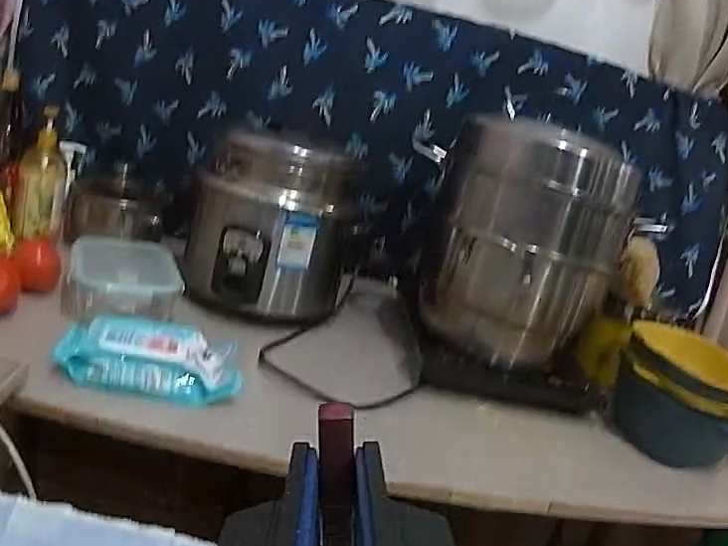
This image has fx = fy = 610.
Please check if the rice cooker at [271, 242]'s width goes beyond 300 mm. no
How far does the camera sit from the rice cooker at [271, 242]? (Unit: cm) 81.9 cm
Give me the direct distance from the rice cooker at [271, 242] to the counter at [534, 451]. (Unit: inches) 17.2 in
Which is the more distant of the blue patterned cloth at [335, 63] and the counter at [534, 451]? the blue patterned cloth
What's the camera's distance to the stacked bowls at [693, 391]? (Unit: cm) 69.3 cm
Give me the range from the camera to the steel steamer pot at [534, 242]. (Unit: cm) 75.3 cm
